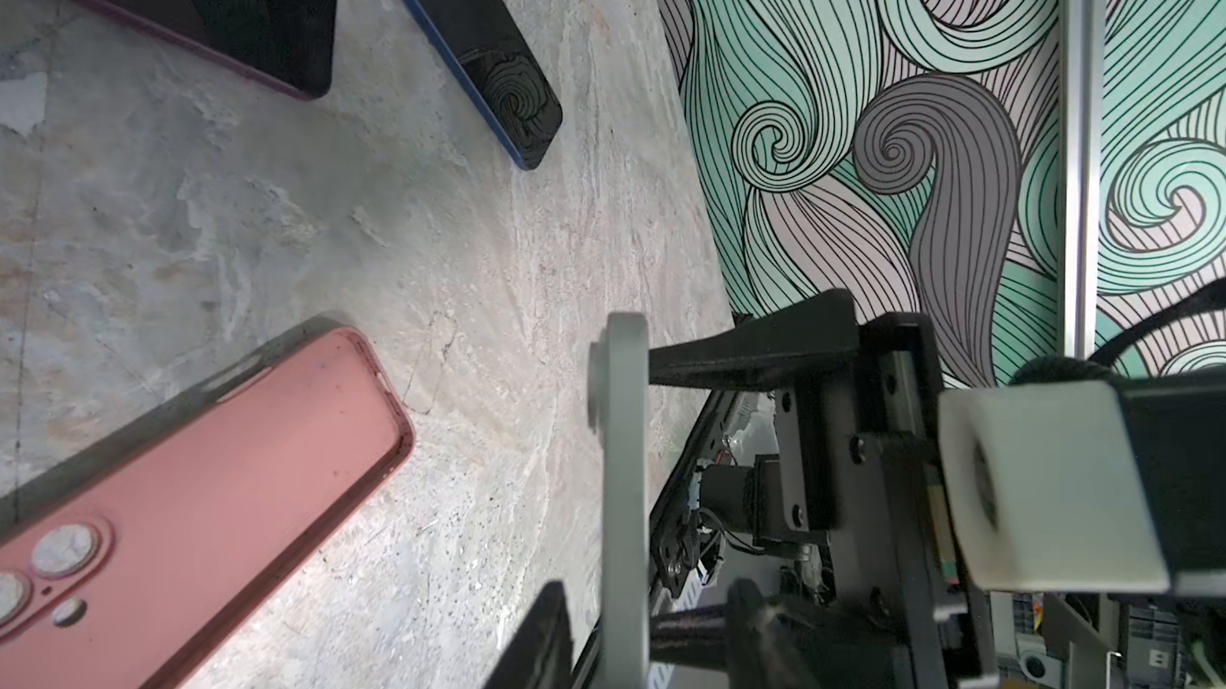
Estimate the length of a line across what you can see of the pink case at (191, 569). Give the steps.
Physical span ~ 7.4 cm
Edges: (122, 464), (232, 630)
Apparent span = sqrt((232 - 122)**2 + (630 - 464)**2) = 199 px
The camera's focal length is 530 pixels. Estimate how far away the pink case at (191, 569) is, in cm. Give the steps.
Distance = focal length * physical span / apparent span = 530 * 7.4 / 199 = 19.7 cm
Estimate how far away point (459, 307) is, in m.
0.322
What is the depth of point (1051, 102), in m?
0.570
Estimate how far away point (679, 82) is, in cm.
72.1
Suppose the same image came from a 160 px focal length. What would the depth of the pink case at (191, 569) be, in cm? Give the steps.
Distance = focal length * physical span / apparent span = 160 * 7.4 / 199 = 5.9 cm
